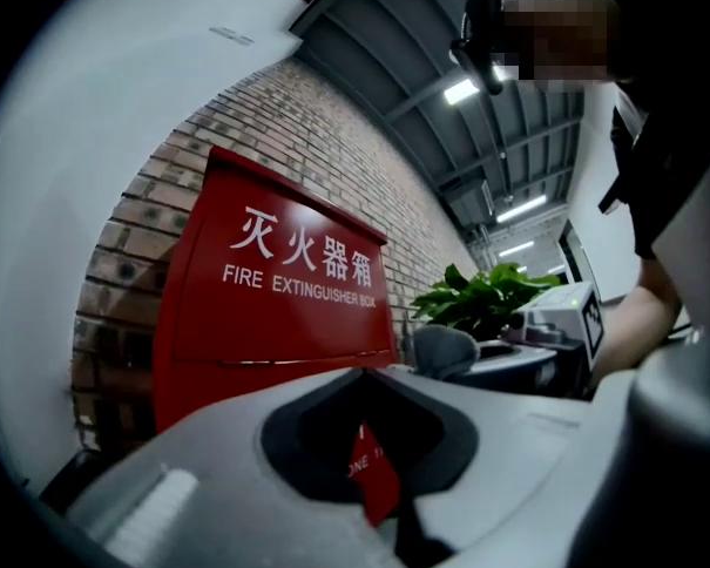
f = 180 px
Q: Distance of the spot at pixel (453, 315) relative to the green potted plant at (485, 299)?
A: 101 mm
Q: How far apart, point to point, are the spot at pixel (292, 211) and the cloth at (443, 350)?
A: 241 mm
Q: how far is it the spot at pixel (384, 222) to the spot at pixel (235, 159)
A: 794 mm
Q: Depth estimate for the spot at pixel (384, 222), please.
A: 884 mm
